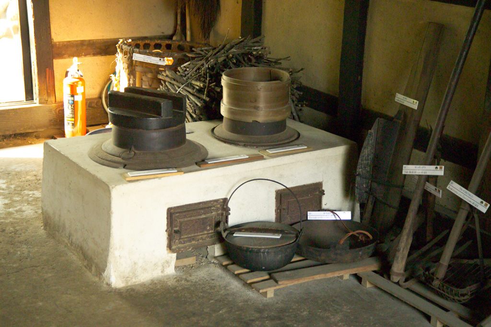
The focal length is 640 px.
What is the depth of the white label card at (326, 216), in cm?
461.7
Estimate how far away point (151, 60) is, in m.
5.86
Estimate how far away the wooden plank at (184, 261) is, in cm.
436.3
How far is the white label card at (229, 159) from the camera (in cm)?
430.9
